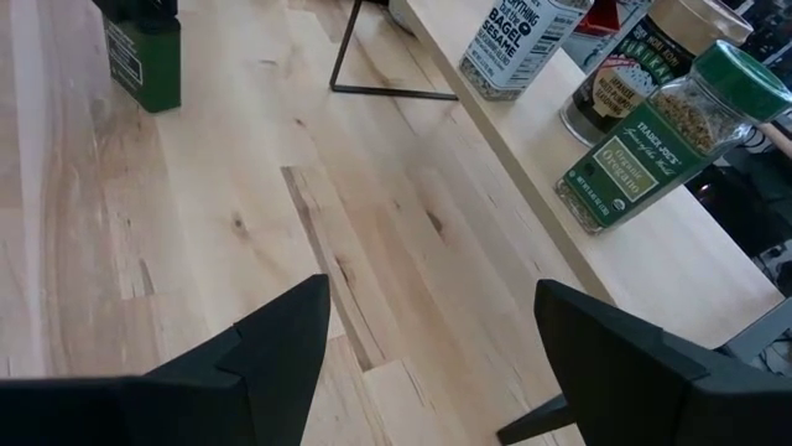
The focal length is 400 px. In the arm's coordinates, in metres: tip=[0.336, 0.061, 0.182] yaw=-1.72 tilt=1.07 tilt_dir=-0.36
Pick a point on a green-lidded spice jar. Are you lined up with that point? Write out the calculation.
Green-lidded spice jar: at (694, 119)
Where the gripper would land if it went straight down: (303, 434)
Error right in the image ≈ 0.132 m
Error up in the image ≈ 0.106 m
Image right, in the arm's axes = (cos(yaw), sin(yaw)) = (cos(-1.72), sin(-1.72)) = (-0.149, -0.989)
Image up, in the arm's axes = (-sin(yaw), cos(yaw)) = (0.989, -0.149)
Move = error right × image right + error up × image up = 0.132 × (-0.149, -0.989) + 0.106 × (0.989, -0.149) = (0.085, -0.146) m
New position = tip + move = (0.336, 0.061) + (0.085, -0.146) = (0.421, -0.085) m
Distance to move = √(0.085² + (-0.146)²) = 0.169 m
Lined up (within 0.02 m)? 0.169 ≥ 0.02, so no
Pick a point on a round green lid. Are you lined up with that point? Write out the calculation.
Round green lid: at (740, 79)
Where the gripper would land if it went straight down: (303, 434)
Error right in the image ≈ 0.133 m
Error up in the image ≈ 0.106 m
Image right, in the arm's axes = (cos(yaw), sin(yaw)) = (cos(-1.72), sin(-1.72)) = (-0.149, -0.989)
Image up, in the arm's axes = (-sin(yaw), cos(yaw)) = (0.989, -0.149)
Move = error right × image right + error up × image up = 0.133 × (-0.149, -0.989) + 0.106 × (0.989, -0.149) = (0.085, -0.147) m
New position = tip + move = (0.336, 0.061) + (0.085, -0.147) = (0.421, -0.086) m
Distance to move = √(0.085² + (-0.147)²) = 0.170 m
Lined up (within 0.02 m)? 0.170 ≥ 0.02, so no
